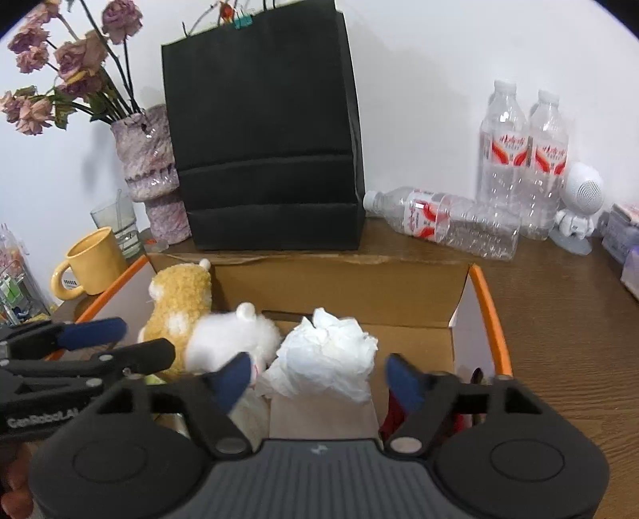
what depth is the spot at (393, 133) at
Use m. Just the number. 0.383
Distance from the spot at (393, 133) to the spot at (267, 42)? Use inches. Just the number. 8.7
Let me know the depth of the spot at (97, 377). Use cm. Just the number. 10.2
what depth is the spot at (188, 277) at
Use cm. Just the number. 23.9
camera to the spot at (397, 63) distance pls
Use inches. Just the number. 12.4
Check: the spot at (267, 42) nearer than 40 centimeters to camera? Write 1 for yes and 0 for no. 1
